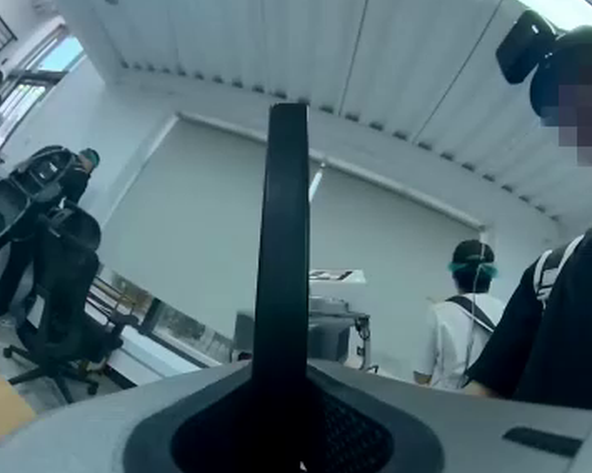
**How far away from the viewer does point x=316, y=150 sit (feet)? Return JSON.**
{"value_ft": 7.4}

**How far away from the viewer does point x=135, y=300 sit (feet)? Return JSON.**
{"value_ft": 6.3}

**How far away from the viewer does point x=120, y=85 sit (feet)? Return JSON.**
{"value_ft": 7.9}

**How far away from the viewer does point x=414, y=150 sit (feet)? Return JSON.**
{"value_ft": 7.2}

